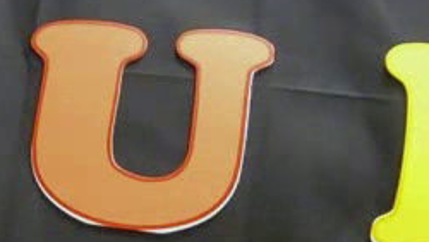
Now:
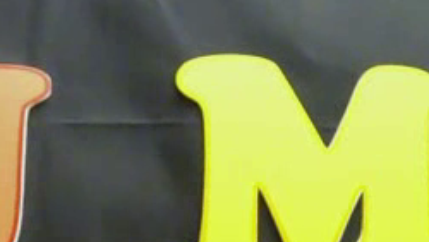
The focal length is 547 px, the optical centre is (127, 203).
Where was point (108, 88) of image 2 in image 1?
[325, 62]
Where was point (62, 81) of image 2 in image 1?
[284, 51]
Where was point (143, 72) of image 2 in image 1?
[355, 51]
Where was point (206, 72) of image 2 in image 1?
[412, 57]
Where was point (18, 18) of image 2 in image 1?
out of view
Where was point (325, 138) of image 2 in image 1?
out of view
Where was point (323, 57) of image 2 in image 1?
out of view
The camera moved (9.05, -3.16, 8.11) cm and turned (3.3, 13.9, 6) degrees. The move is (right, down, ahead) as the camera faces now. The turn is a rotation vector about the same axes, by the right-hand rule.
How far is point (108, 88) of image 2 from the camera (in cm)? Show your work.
Same point in image 1: (325, 62)
Lens distortion: too large to triangulate
Depth by eye ≈ 60.9 cm
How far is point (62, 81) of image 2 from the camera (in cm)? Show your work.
Same point in image 1: (284, 51)
Lens distortion: too large to triangulate
Depth by eye ≈ 61.0 cm
